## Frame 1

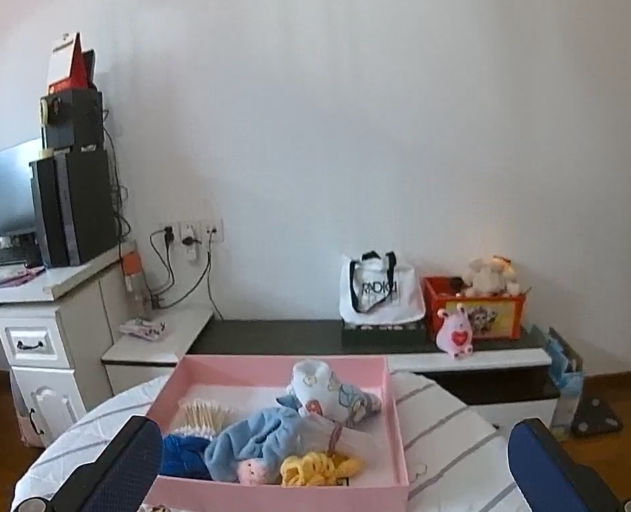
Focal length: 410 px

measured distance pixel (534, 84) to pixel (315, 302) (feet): 3.9
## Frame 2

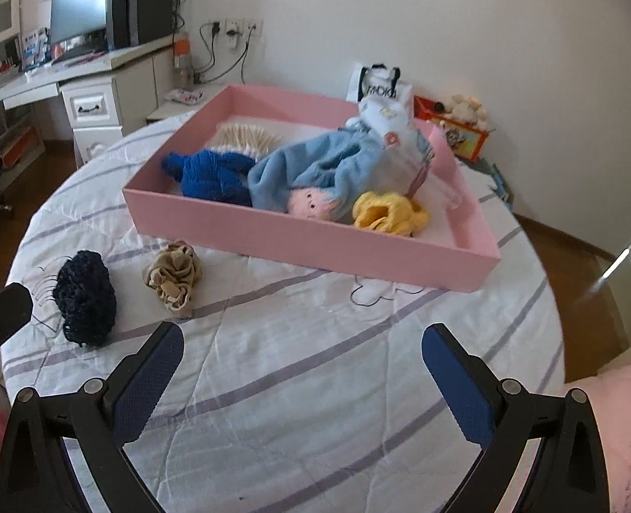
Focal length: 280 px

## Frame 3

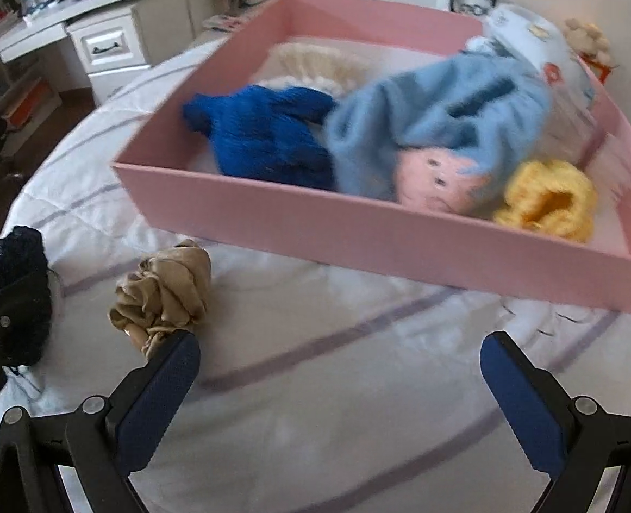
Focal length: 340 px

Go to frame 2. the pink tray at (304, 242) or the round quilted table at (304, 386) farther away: pink tray
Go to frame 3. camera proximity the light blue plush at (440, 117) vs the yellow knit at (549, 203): yellow knit
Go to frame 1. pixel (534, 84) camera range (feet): 4.3
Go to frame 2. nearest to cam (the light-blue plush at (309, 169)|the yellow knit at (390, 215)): yellow knit
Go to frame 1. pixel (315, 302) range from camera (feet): 5.1
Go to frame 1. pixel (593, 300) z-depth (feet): 4.9
